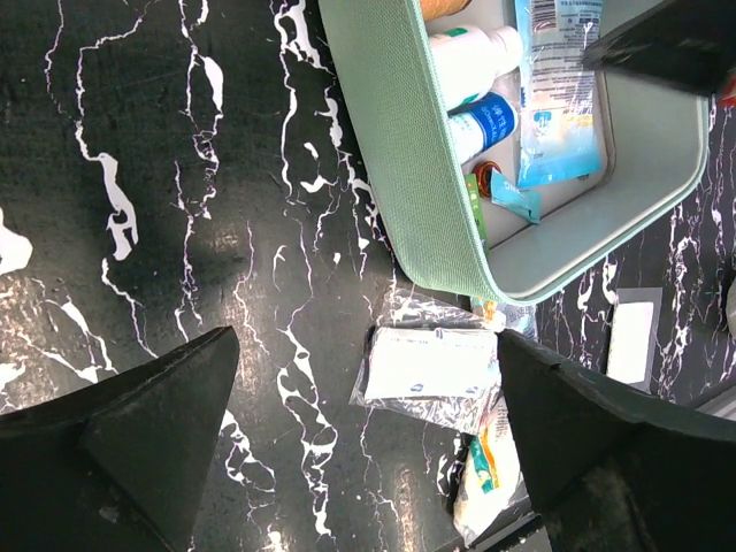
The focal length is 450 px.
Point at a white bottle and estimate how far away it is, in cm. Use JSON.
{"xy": [472, 56], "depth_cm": 26.0}
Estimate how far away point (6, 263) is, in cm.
20.3
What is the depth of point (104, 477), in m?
0.076
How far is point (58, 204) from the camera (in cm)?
21.0
